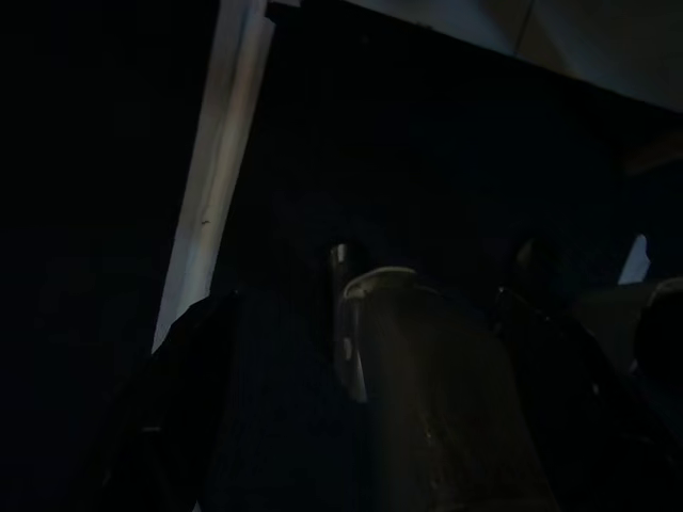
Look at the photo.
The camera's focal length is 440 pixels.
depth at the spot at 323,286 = 61 centimetres
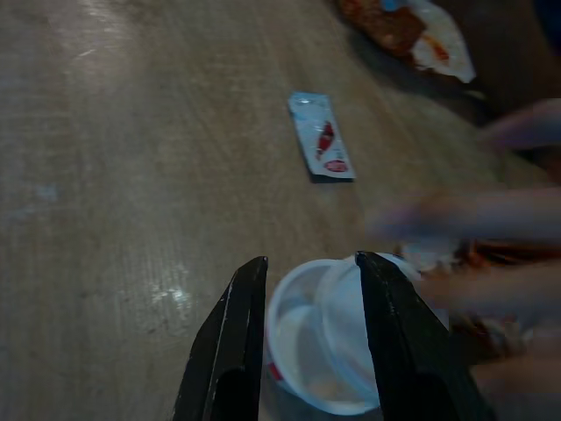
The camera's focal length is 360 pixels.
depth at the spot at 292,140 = 27 centimetres
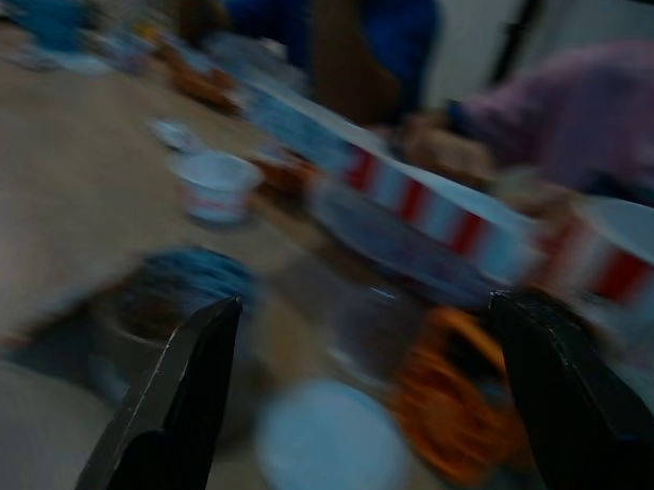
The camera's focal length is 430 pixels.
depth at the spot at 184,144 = 49 centimetres
